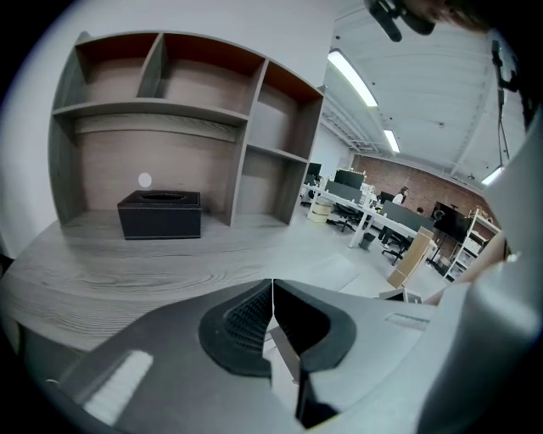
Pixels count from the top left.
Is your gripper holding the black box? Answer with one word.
No
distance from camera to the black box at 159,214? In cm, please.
23.7 centimetres, roughly.
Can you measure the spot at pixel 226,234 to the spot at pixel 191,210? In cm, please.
13.0 centimetres
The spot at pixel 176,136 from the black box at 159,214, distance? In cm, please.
My estimate is 26.7 centimetres.
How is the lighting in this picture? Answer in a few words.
Bright, with ceiling lights on
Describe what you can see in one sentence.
Your black gripper is in front of a grey wood-grain desk with open shelves and a black box on it, with an office of desks, chairs and monitors in the background.
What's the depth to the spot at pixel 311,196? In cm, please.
Close to 414.2 centimetres.
